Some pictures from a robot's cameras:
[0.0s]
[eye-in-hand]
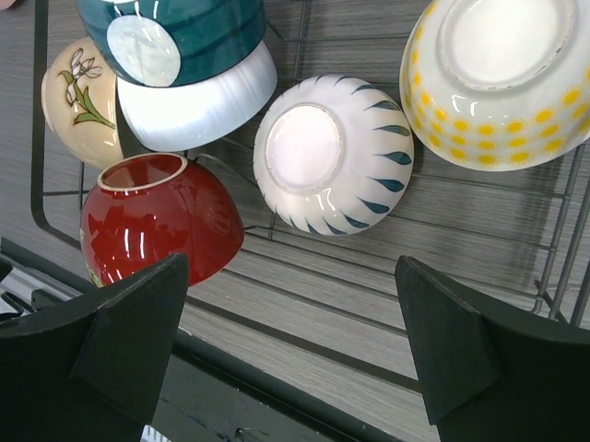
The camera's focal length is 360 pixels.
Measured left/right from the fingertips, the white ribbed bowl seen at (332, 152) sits 0.023 meters right.
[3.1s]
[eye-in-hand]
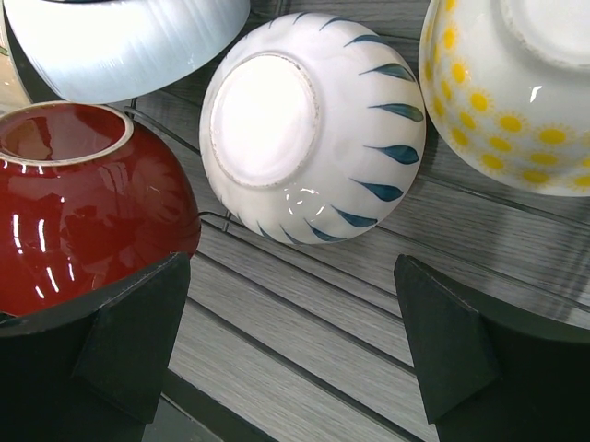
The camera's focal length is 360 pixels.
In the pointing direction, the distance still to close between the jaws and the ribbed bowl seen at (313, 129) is 0.033 meters.
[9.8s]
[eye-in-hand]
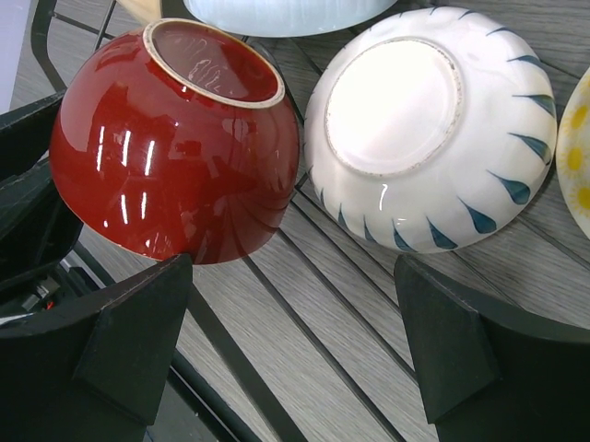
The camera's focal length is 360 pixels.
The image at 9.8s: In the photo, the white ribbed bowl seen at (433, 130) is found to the right of the gripper.
